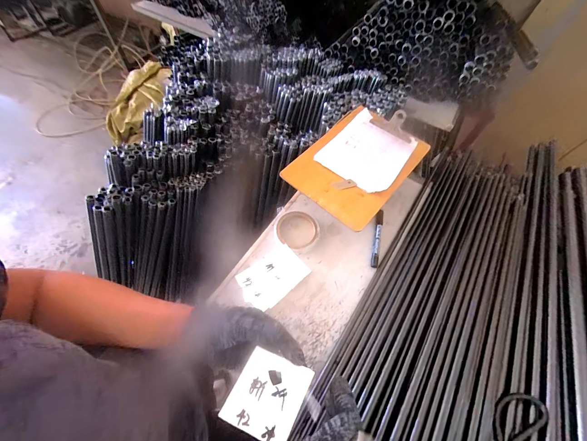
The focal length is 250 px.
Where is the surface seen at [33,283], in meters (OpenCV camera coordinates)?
(-0.301, 0.072, 0.294)

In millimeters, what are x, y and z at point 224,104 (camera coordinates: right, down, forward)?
(-220, -372, 816)

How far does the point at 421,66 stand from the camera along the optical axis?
2.426ft

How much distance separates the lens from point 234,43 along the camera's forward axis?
35.09 inches

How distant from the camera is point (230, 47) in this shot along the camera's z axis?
874mm

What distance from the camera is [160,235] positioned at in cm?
70.3

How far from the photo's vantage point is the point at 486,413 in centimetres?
40.1

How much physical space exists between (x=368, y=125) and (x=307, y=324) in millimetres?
443

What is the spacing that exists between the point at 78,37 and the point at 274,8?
195.0cm

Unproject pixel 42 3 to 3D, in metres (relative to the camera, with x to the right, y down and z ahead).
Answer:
(-1.773, -1.531, 1.798)

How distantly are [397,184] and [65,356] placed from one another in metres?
0.52

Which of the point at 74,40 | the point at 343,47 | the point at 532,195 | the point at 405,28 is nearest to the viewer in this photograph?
the point at 532,195

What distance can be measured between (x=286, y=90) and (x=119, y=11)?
5.083 feet

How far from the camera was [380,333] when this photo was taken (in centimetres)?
46.2

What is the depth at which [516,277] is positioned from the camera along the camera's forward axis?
51.7cm

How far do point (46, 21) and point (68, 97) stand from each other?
1.808 ft

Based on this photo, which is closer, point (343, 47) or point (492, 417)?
point (492, 417)

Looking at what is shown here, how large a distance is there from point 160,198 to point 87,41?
204.6 centimetres

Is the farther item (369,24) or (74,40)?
(74,40)

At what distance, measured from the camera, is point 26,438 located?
0.17m

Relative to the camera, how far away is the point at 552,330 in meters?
0.46

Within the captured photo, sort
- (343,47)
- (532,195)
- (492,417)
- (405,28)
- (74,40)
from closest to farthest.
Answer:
(492,417) < (532,195) < (405,28) < (343,47) < (74,40)

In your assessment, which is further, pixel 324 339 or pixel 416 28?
pixel 416 28
